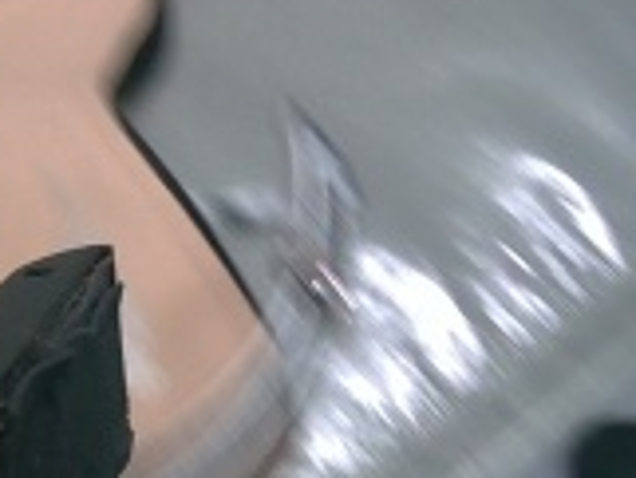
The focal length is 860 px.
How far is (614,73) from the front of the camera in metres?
0.309

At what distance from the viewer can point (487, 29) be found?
318mm

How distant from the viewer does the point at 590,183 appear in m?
0.276

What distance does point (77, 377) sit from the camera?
0.285ft

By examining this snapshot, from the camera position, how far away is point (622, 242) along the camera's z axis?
0.263 metres

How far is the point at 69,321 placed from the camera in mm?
88

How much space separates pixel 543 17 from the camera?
0.322 metres

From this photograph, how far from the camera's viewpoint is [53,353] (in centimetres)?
8.3
